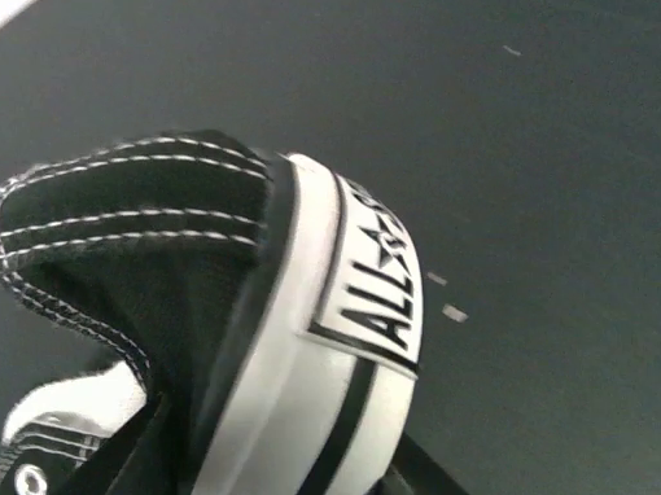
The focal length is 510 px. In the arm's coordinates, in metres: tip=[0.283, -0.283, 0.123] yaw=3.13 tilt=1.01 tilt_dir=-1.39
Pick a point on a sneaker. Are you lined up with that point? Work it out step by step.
Sneaker: at (271, 329)
Where the gripper would land, going straight down: (261, 430)
Error right in the picture ~ 0.010 m
Error up in the picture ~ 0.008 m
Picture right, in the arm's axes = (cos(yaw), sin(yaw)) = (cos(3.13), sin(3.13)) = (-1.000, 0.012)
Picture up, in the arm's axes = (-sin(yaw), cos(yaw)) = (-0.012, -1.000)
Move = error right * picture right + error up * picture up = 0.010 * (-1.000, 0.012) + 0.008 * (-0.012, -1.000) = (-0.010, -0.008) m
New position = tip + move = (0.283, -0.283) + (-0.010, -0.008) = (0.273, -0.291) m
Length of the move = sqrt((-0.010)**2 + (-0.008)**2) = 0.013 m
Lined up (within 0.02 m)? 0.013 < 0.02, so yes
